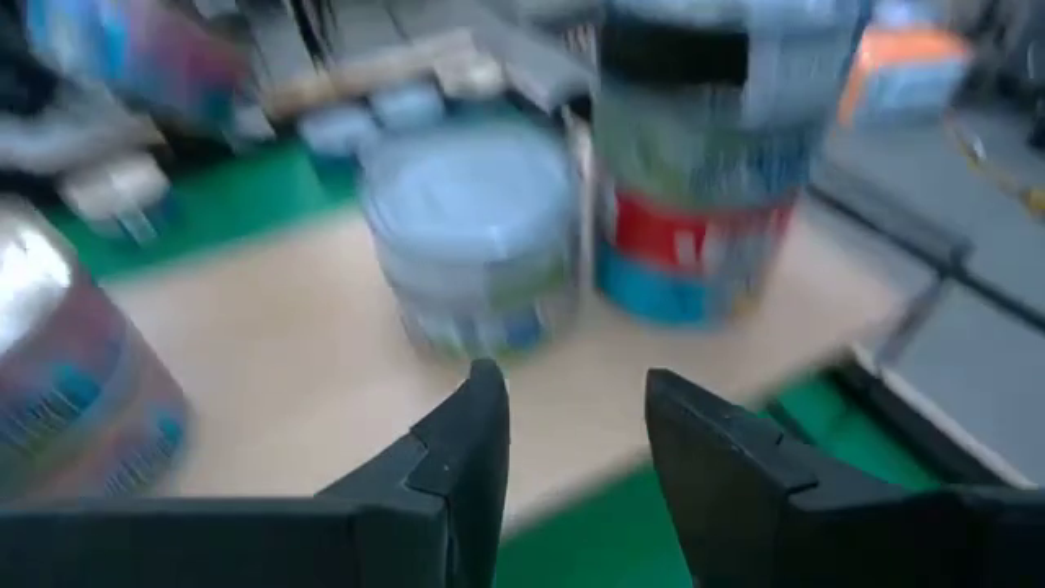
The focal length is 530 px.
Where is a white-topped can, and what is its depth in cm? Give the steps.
Location: (469, 193)
Edge pixels: (376, 244), (578, 235)
Apparent size = sqrt((578 - 376)**2 + (244 - 235)**2) = 202 px
Actual size ~ 7.4 cm
Distance from the camera = focal length * actual size / apparent size = 530 * 7.4 / 202 = 19.4 cm
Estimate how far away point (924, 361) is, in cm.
140.5
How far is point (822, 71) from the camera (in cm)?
14.8
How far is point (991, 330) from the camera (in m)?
1.476
